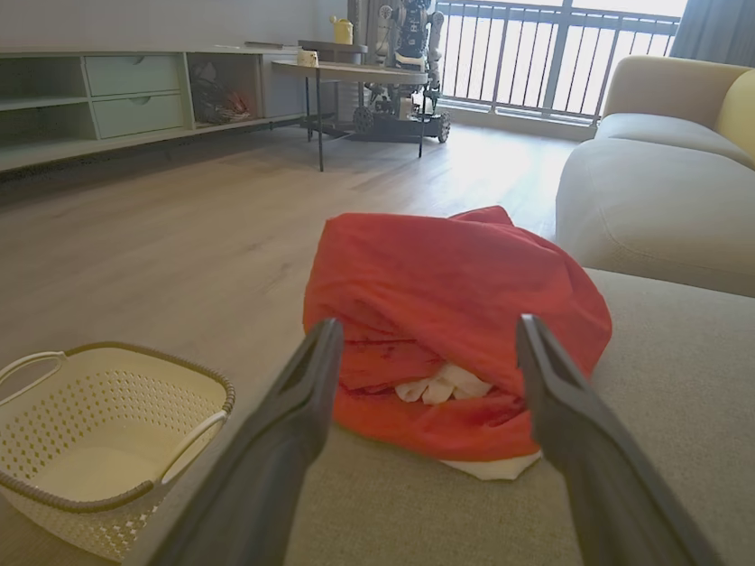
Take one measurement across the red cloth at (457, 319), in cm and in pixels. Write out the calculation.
Physical span: about 14.4 cm
Edges: (452, 218), (464, 459)
Span in the image = sqrt((464 - 452)^2 + (459 - 218)^2) = 241 px
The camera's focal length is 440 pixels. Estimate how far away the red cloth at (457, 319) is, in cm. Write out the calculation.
Depth = focal length * physical span / span in the image = 440 * 14.4 / 241 = 26.3 cm
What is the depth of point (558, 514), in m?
0.234
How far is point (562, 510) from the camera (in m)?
0.236
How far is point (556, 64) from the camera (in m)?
3.191
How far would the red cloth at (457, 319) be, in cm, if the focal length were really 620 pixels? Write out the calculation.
Depth = focal length * physical span / span in the image = 620 * 14.4 / 241 = 37.0 cm
